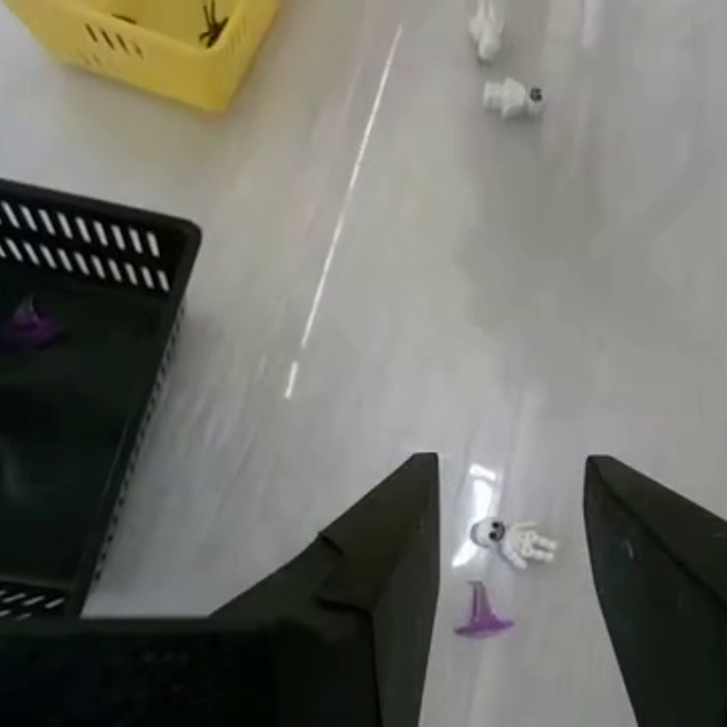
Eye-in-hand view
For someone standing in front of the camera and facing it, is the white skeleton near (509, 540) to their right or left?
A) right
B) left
B) left

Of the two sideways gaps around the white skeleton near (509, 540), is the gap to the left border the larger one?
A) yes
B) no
A) yes

